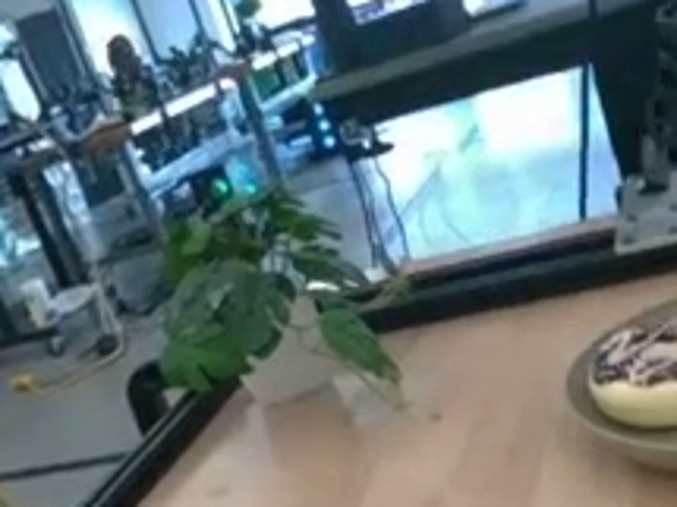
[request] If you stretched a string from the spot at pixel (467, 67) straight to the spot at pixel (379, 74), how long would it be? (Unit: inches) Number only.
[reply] 4.1
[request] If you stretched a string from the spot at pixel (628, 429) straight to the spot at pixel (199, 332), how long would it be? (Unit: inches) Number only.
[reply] 10.9
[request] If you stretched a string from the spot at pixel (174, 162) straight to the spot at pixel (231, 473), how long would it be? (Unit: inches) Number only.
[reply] 157.8
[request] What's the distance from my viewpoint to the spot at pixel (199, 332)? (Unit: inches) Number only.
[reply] 25.3
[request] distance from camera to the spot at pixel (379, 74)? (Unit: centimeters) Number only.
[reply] 120.6
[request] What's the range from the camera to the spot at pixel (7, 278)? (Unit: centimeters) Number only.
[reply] 446.9
